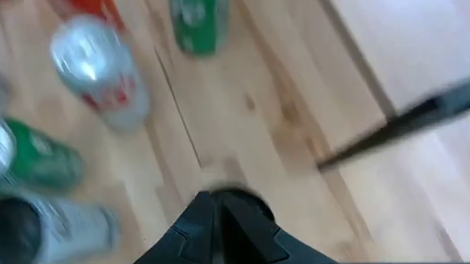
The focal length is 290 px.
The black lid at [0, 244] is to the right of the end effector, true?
No.
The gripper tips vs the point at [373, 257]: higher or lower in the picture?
Higher.
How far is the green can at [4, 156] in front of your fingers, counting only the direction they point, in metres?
0.109 m.
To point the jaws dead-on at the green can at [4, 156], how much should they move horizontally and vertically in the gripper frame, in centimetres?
15.5 cm left; 2.1 cm down.
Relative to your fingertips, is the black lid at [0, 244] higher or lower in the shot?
Lower.
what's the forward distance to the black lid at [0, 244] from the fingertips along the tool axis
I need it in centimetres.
4.6 cm.
